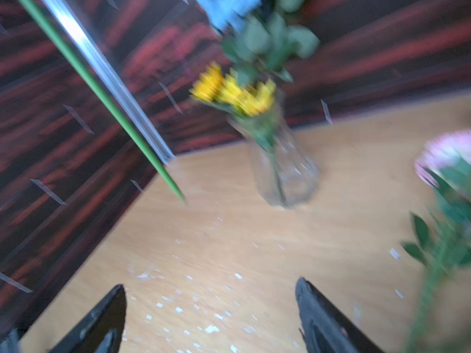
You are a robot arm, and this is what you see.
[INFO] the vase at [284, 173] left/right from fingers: 13.1 cm to the right.
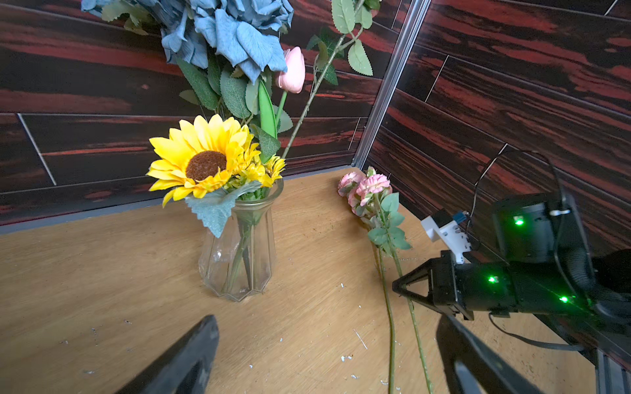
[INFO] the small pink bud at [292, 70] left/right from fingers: 3.4 cm to the left.
